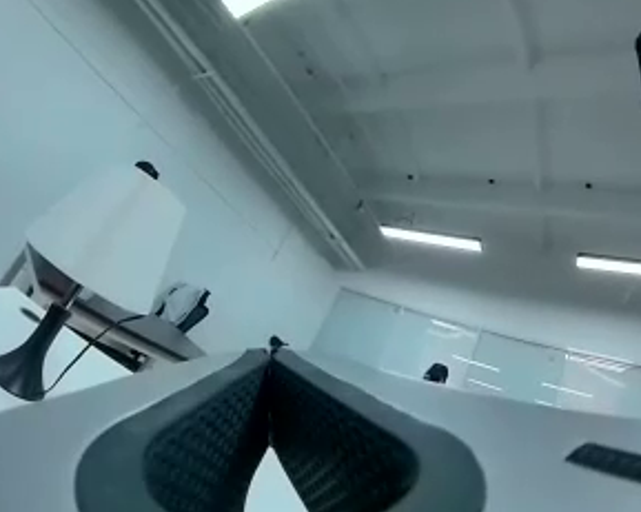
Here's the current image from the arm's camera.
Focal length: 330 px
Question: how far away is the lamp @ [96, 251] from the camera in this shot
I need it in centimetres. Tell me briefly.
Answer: The camera is separated from the lamp @ [96, 251] by 36.8cm.

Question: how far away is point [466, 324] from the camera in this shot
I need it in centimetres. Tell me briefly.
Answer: The camera is separated from point [466, 324] by 431.3cm.

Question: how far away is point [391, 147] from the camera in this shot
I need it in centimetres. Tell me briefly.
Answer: The camera is separated from point [391, 147] by 413.0cm.

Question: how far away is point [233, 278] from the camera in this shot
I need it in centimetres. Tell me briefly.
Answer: The camera is separated from point [233, 278] by 414.9cm.

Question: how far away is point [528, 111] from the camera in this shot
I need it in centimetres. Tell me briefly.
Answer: The camera is separated from point [528, 111] by 279.8cm.

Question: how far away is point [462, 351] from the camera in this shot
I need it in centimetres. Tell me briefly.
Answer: The camera is separated from point [462, 351] by 418.7cm.

